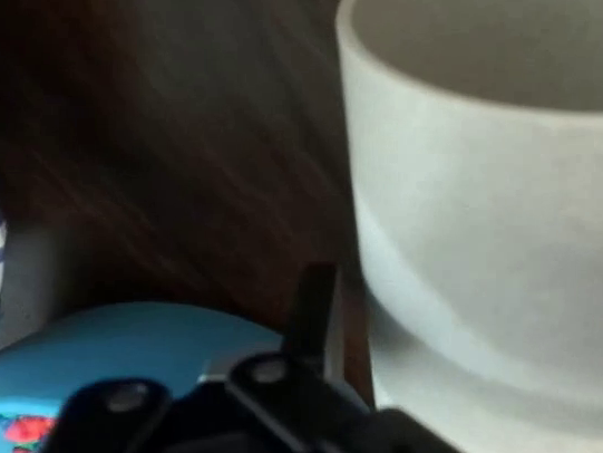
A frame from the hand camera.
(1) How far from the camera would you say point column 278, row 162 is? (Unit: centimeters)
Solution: Estimated at 20.5 centimeters.
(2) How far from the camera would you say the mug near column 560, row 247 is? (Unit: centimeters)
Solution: Estimated at 11.2 centimeters.
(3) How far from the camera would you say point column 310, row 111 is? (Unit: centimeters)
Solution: Estimated at 19.4 centimeters.
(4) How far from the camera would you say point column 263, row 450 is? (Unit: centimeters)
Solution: Estimated at 10.9 centimeters.
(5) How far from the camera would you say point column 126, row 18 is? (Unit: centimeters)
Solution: Estimated at 19.0 centimeters.
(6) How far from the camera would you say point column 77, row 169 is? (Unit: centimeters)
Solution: Estimated at 22.1 centimeters.
